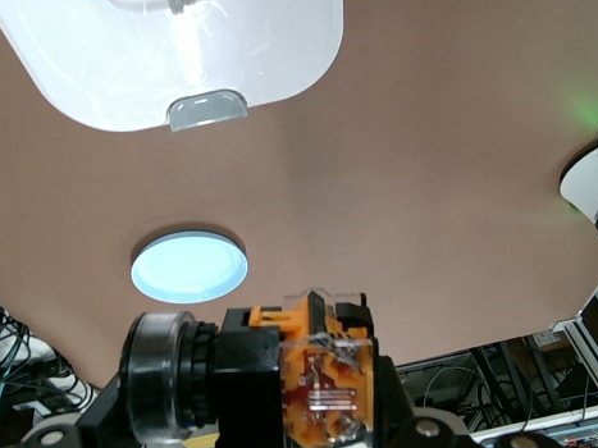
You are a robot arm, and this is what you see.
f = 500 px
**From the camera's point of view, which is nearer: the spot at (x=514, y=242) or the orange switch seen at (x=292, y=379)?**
the orange switch seen at (x=292, y=379)

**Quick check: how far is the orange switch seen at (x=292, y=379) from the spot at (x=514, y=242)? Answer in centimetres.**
roughly 93.1 cm

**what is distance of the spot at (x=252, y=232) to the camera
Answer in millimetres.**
roughly 788 mm

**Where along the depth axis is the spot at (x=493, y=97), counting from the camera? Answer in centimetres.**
roughly 66.2 cm

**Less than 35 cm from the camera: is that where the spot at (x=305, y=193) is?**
no

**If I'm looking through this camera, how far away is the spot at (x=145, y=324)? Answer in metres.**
roughly 0.136 m

